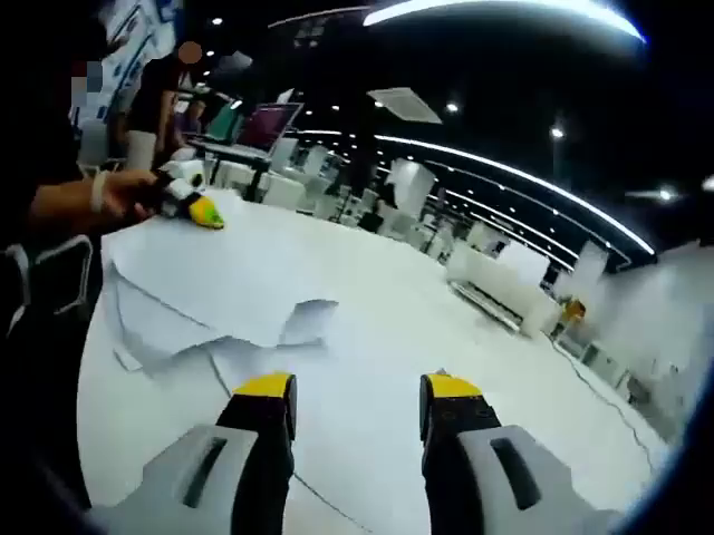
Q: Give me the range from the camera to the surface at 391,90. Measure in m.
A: 2.566 metres
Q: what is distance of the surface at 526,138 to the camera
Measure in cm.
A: 229.5 centimetres
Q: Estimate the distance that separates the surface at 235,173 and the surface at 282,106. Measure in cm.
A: 118.4 centimetres
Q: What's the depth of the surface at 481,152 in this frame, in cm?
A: 357.7 centimetres
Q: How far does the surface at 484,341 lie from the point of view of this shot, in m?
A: 0.408 metres
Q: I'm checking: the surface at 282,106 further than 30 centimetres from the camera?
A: yep
